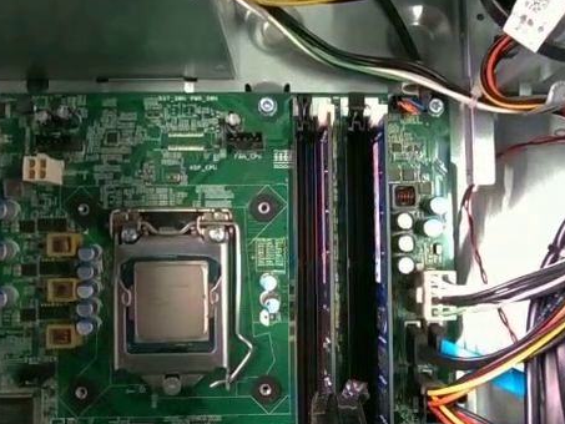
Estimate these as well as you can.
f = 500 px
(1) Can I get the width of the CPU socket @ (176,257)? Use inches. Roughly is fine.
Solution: 2 in
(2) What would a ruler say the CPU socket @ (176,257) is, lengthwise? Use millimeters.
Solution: 73 mm
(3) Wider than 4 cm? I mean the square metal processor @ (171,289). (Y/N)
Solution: N
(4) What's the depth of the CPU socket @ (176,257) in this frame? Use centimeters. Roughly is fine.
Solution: 20 cm
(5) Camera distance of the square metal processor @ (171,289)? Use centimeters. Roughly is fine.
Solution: 20 cm
